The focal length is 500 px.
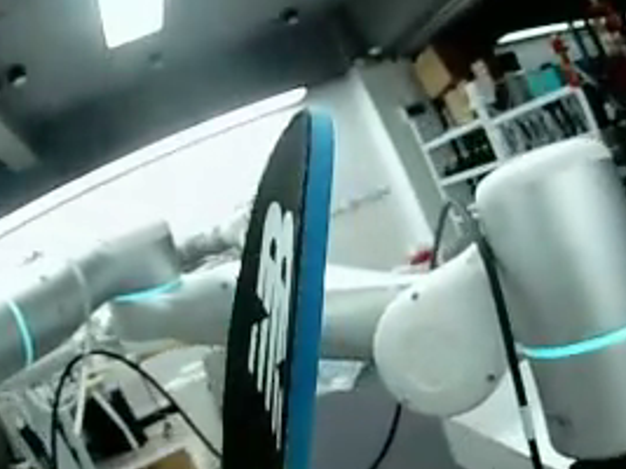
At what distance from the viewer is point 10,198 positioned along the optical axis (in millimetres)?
4436

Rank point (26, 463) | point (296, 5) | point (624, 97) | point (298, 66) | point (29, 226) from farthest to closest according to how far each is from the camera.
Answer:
point (298, 66) > point (296, 5) > point (29, 226) > point (624, 97) > point (26, 463)

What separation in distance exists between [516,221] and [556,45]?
3.425 metres

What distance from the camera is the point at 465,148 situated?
16.452ft

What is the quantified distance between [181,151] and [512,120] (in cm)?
317.5

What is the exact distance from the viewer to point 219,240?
1678mm

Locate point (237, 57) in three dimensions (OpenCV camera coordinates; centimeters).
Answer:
(-78.6, -193.6, 511.9)

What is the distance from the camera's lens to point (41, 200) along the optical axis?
438.4 centimetres

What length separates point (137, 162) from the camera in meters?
4.707

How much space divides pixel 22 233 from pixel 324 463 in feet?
15.079

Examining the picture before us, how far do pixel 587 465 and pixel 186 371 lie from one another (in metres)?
3.025

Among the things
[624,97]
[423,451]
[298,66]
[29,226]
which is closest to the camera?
[423,451]

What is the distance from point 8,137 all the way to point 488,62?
4.320 meters

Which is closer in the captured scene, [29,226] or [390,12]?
[29,226]

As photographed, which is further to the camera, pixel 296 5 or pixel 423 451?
pixel 296 5

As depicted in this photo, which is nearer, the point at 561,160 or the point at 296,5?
the point at 561,160

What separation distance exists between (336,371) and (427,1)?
408.2cm

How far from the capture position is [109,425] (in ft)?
13.806

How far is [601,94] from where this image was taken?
2978 mm

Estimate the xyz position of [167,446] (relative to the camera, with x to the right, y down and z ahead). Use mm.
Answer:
(-1235, 1773, 3805)

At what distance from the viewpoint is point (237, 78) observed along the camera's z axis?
5.114 m

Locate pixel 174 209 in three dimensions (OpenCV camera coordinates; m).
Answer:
(-1.383, -0.269, 4.878)

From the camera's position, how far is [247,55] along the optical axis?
5.145 meters
